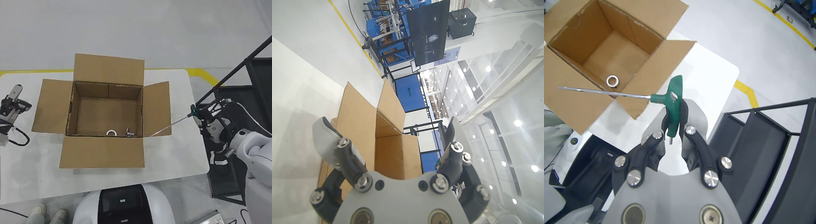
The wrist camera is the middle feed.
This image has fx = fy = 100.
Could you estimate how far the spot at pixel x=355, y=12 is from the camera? It's about 2.10 m away.
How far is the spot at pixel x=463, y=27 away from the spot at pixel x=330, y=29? approx 3.43 m
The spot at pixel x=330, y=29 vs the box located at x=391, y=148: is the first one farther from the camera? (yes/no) Yes
